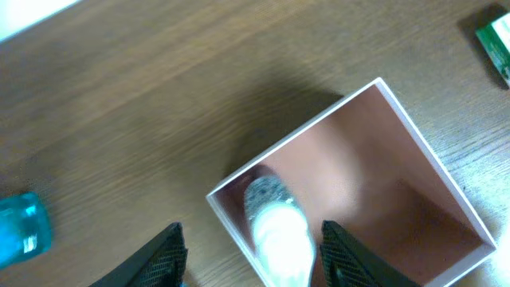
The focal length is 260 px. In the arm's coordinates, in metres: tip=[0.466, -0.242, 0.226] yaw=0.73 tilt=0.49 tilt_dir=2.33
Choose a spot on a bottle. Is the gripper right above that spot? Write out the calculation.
Bottle: at (25, 229)
Spot straight below the gripper: (257, 186)
Error right in the image ≈ -0.264 m
Error up in the image ≈ -0.061 m
Image right, in the arm's axes = (cos(yaw), sin(yaw)) = (cos(0.73), sin(0.73)) = (0.745, 0.667)
Image up, in the arm's axes = (-sin(yaw), cos(yaw)) = (-0.667, 0.745)
Move = error right × image right + error up × image up = -0.264 × (0.745, 0.667) + (-0.061) × (-0.667, 0.745) = (-0.156, -0.222) m
Goal = tip + move = (0.466, -0.242) + (-0.156, -0.222) = (0.310, -0.464) m
Length of the move = √((-0.156)² + (-0.222)²) = 0.271 m
Lined up (within 0.02 m)? 0.271 ≥ 0.02, so no
